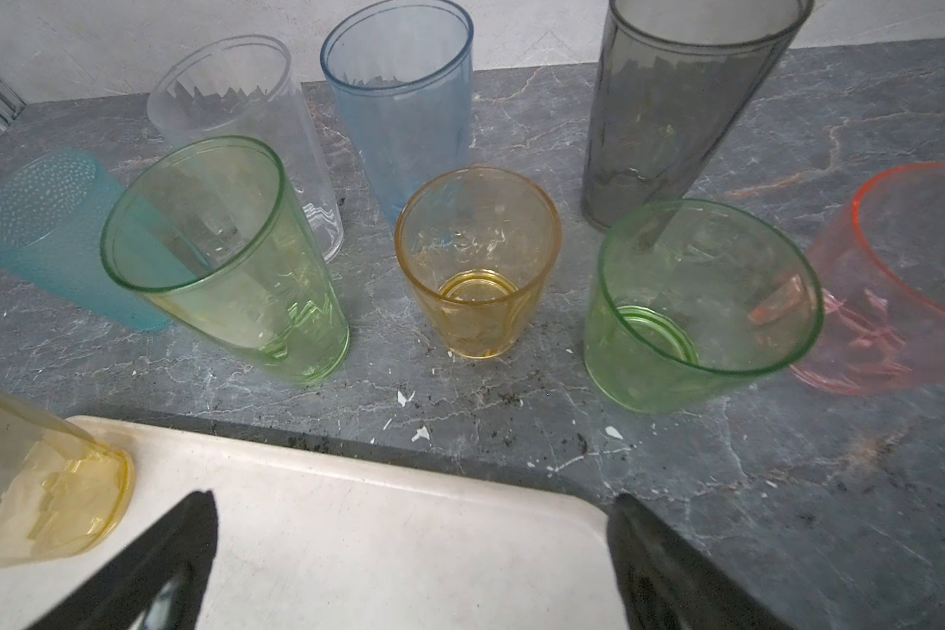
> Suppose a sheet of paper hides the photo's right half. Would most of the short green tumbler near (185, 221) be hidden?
No
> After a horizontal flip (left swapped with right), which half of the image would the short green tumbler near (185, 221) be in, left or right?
Right
